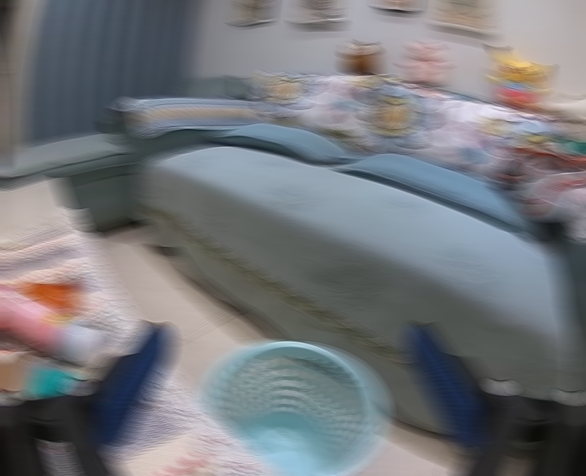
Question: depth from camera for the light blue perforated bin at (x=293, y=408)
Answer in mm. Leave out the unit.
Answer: 542

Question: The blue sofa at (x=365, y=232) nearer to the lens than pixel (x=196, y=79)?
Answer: yes

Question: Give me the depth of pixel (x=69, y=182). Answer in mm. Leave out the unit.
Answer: 1017

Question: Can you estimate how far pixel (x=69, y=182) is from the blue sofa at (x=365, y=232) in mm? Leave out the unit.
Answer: 1250

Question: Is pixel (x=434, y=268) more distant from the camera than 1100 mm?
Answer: no

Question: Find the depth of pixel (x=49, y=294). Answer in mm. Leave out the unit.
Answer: 285

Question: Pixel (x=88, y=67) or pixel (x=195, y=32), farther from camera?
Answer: pixel (x=195, y=32)

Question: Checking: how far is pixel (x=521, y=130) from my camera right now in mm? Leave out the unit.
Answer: 729

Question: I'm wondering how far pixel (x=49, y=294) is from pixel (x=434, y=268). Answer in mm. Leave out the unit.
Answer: 625

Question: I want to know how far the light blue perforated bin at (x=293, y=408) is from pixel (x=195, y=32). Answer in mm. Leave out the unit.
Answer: 2846

